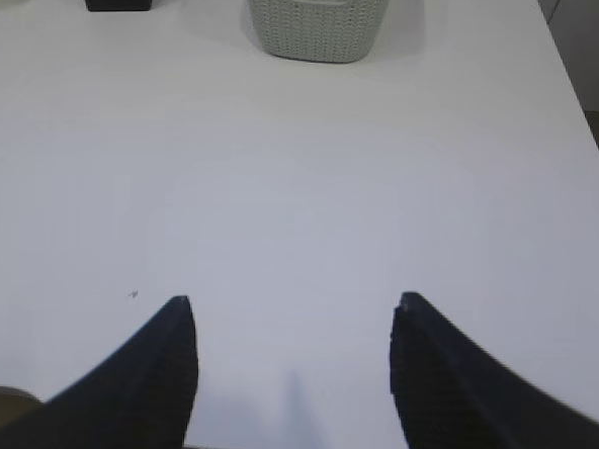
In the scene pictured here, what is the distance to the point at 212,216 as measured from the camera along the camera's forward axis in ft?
1.336

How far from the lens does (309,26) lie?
492 mm

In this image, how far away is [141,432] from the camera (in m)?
0.082

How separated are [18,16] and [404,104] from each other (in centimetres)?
45.7

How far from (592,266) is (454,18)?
1.146 ft

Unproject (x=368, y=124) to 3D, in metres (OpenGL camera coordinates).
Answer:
(0.067, 0.097, -0.478)

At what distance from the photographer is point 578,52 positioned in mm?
1373

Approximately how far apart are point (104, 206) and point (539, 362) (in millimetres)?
347

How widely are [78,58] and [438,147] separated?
38.9 cm

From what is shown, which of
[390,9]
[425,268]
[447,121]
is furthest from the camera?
[390,9]

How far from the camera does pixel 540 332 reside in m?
0.354

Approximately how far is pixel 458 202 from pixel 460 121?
4.10 inches

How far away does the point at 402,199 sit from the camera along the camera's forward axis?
42.2 cm

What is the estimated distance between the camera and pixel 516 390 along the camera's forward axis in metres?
0.078

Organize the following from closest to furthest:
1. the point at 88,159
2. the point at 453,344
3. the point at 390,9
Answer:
the point at 453,344 → the point at 88,159 → the point at 390,9

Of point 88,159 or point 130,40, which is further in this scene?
point 130,40

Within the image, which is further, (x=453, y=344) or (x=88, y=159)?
(x=88, y=159)

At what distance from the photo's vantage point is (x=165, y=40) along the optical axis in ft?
1.810

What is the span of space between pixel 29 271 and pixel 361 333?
24.9 cm

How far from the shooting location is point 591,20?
1295 millimetres

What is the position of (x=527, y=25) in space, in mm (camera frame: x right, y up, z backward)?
(271, 236, -586)

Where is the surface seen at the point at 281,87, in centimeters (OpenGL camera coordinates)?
(-1.8, 14.2, -50.8)

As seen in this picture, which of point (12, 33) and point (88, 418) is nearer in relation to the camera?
point (88, 418)
